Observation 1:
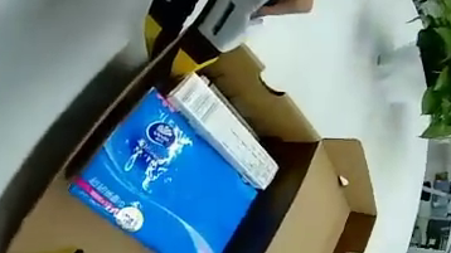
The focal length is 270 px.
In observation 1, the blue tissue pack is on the left.
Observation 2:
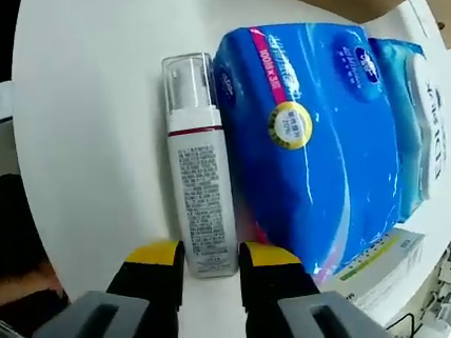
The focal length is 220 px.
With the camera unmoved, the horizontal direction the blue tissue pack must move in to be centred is left.
